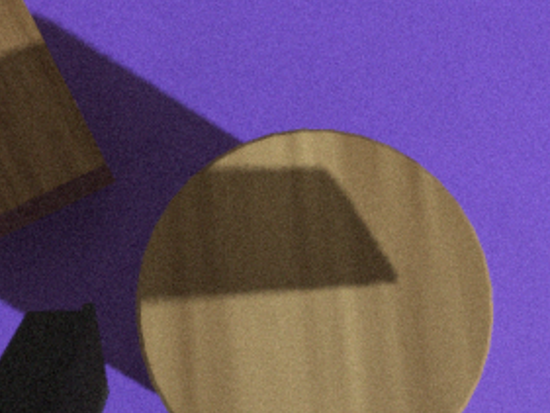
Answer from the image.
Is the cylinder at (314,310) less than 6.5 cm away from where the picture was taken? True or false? False
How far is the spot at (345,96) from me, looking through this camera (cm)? 16.8 cm
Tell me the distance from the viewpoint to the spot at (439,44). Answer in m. 0.171 m
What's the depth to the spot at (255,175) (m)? 0.116 m
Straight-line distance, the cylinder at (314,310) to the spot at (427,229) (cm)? 1.8 cm
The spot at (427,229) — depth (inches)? 4.6 in
